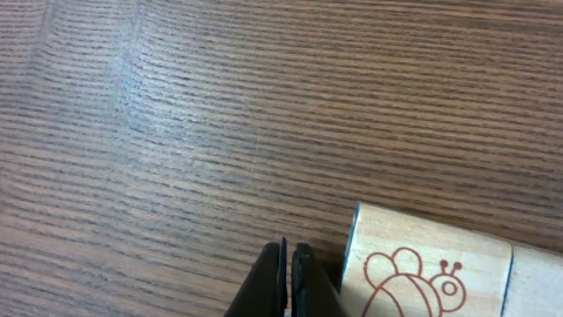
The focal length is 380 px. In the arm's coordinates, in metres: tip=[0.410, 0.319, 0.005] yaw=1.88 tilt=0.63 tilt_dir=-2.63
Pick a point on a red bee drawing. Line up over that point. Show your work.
Red bee drawing: at (421, 282)
Going straight down, the gripper lands at: (294, 252)
Error right in the image ≈ 0.030 m
Error up in the image ≈ -0.001 m
Image right, in the arm's axes = (cos(yaw), sin(yaw)) = (cos(1.88), sin(1.88)) = (-0.304, 0.953)
Image up, in the arm's axes = (-sin(yaw), cos(yaw)) = (-0.953, -0.304)
Move = error right × image right + error up × image up = 0.030 × (-0.304, 0.953) + (-0.001) × (-0.953, -0.304) = (-0.008, 0.029) m
Target = tip + move = (0.410, 0.319) + (-0.008, 0.029) = (0.402, 0.348) m
Length of the move = √((-0.008)² + 0.029²) = 0.030 m
Lined up before the move (within 0.02 m)? 0.030 ≥ 0.02, so no
